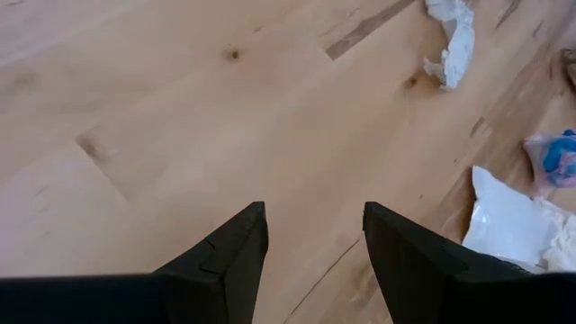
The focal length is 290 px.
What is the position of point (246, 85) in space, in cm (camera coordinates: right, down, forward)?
(-2.7, -4.8, 17.6)

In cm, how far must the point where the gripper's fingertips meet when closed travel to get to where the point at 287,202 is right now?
6.6

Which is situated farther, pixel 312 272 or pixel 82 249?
pixel 312 272

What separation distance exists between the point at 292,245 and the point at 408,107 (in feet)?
0.46

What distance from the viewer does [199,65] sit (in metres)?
0.17

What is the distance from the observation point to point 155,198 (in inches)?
5.80

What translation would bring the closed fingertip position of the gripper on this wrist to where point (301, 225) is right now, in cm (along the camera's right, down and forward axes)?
(-0.3, 1.7, 6.6)

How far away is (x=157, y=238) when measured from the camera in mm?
145

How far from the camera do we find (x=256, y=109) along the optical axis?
0.18 metres

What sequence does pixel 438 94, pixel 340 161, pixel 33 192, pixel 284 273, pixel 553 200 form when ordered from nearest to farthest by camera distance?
1. pixel 33 192
2. pixel 284 273
3. pixel 340 161
4. pixel 438 94
5. pixel 553 200

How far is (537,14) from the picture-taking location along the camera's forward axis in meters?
0.32

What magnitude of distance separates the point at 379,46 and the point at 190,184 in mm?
172

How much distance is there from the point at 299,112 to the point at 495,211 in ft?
0.59

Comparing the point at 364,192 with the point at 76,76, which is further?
the point at 364,192

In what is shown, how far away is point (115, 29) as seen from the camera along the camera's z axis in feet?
0.50

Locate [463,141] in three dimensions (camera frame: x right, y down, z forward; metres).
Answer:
(0.144, -0.019, 0.242)

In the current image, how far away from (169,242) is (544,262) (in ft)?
0.95

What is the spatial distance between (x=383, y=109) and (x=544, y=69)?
0.23m

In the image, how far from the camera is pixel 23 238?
125mm

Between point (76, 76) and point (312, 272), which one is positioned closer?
point (76, 76)

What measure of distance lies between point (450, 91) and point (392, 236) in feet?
0.70

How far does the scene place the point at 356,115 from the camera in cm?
20.4

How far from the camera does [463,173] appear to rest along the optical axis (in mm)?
236

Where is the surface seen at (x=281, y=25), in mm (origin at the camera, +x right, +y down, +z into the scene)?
(-6, -92, 193)

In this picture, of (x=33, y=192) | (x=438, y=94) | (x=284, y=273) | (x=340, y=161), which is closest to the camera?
(x=33, y=192)

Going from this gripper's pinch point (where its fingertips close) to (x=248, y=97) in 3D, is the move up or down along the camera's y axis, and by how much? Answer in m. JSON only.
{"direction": "up", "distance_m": 0.060}

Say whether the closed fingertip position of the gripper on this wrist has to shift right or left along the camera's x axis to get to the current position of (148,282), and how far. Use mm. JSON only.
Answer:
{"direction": "left", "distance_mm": 27}
